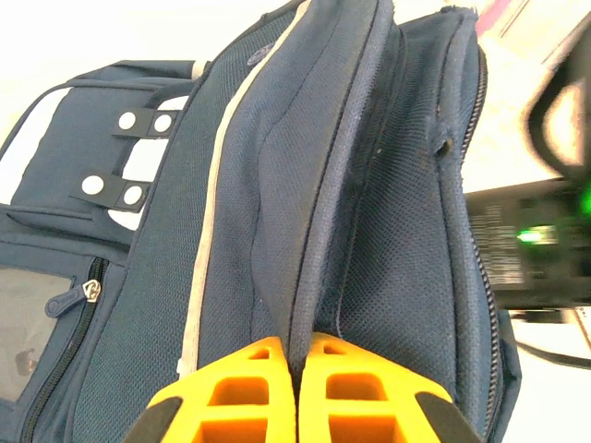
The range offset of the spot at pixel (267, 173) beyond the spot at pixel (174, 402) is 5 centimetres.
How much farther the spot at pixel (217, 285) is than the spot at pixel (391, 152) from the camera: 2 centimetres.
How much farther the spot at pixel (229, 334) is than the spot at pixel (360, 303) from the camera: 2 centimetres.
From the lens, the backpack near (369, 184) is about 10 centimetres away.
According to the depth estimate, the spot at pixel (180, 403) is 6 centimetres from the camera.
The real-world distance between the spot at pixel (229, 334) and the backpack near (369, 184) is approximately 6 centimetres.
